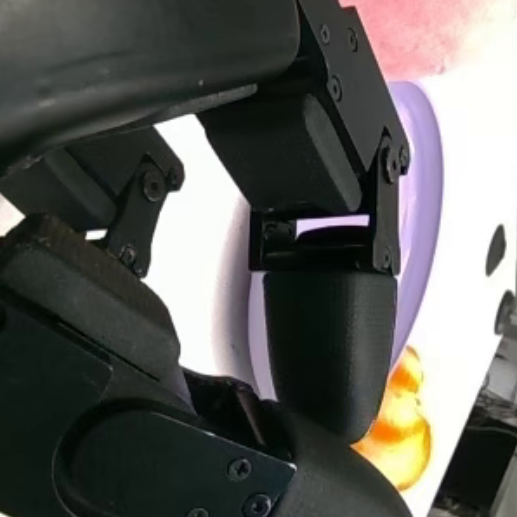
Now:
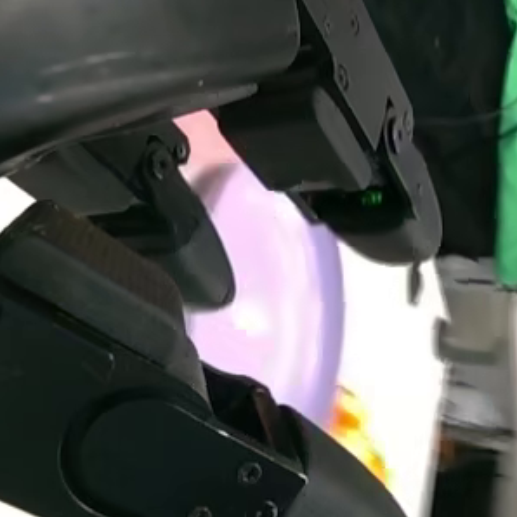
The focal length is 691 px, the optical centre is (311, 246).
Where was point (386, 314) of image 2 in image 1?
[462, 280]
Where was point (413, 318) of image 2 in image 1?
[485, 288]
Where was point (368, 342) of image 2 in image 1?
[439, 303]
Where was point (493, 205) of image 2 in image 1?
out of view
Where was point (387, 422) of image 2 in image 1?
[436, 387]
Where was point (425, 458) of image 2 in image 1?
[460, 429]
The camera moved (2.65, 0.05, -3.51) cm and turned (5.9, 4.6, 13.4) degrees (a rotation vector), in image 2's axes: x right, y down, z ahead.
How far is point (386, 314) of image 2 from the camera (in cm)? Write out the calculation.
In image 1: (462, 280)
Lens distortion: small
With the camera's turn undone = (462, 280) rotated by (-5.9, -4.6, -13.4) degrees = (418, 321)
Disparity in x = 418 − 386 = 32 px
Pixels from centre = 418 − 311 = 107 px
Depth = (focal length × move right − pixels from centre × move ahead) / disparity = (691 × 2.65 − 107 × (-3.51)) / 32 = (1831.15 − (-375.57)) / 32 = 2206.72 / 32 = 69.0 cm
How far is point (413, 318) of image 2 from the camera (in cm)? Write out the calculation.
In image 1: (485, 288)
Lens distortion: small
With the camera's turn undone = (485, 288) rotated by (-5.9, -4.6, -13.4) degrees = (442, 323)
Disparity in x = 442 − 413 = 29 px
Pixels from centre = 442 − 311 = 131 px
Depth = (focal length × move right − pixels from centre × move ahead) / disparity = (691 × 2.65 − 131 × (-3.51)) / 29 = (1831.15 − (-459.81)) / 29 = 2290.96 / 29 = 79.0 cm
